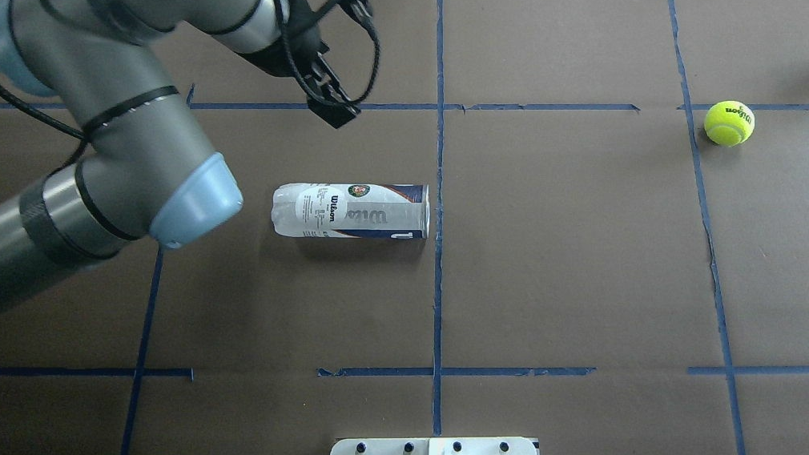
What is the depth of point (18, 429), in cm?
72.3
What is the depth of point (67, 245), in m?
0.421
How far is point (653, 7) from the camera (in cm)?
97.1
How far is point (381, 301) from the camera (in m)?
0.789
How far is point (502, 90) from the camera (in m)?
0.905
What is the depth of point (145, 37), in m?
0.428
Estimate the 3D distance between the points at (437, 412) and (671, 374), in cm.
32.0
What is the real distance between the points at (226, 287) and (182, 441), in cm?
20.0
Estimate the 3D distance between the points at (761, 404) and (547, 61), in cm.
58.5
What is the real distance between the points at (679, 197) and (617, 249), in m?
0.132
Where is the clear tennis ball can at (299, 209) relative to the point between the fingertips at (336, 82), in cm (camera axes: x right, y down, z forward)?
-6.8, 15.8, 8.9
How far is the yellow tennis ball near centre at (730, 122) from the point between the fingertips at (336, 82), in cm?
56.9
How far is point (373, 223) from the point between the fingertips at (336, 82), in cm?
21.1
